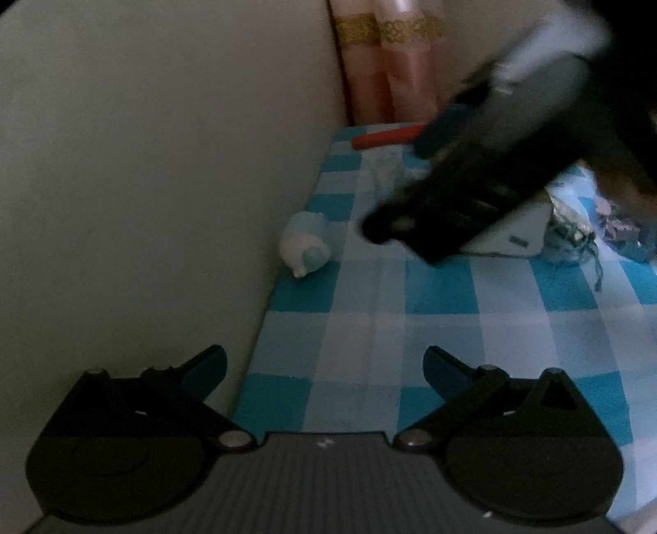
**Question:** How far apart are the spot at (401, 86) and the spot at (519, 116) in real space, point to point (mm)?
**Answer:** Approx. 529 mm

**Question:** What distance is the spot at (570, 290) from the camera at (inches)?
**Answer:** Approx. 7.3 in

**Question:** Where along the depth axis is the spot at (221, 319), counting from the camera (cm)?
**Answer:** Approx. 18.3 cm

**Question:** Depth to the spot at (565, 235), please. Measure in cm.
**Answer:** Approx. 21.2 cm

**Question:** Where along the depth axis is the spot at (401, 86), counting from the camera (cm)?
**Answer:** Approx. 49.1 cm

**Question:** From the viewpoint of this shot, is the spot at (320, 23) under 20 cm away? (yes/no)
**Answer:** No

